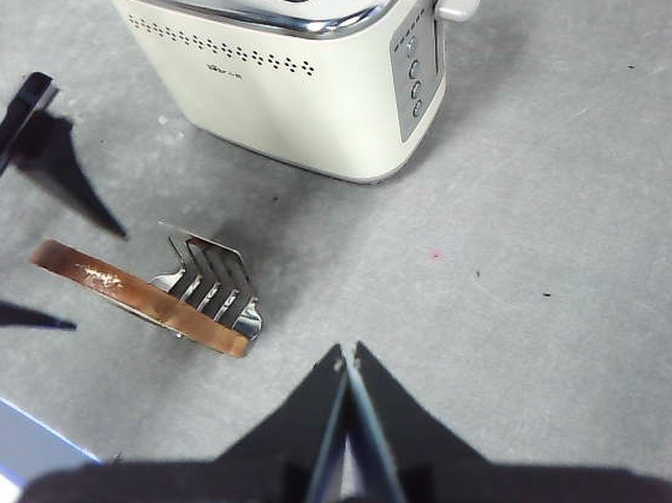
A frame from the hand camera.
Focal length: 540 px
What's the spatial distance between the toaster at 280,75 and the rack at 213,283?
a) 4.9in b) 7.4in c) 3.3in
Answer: b) 7.4in
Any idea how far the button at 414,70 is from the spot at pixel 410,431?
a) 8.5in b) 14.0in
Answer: b) 14.0in
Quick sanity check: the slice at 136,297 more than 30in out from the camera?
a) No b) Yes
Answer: a) No
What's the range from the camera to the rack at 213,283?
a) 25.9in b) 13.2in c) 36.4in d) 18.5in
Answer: d) 18.5in
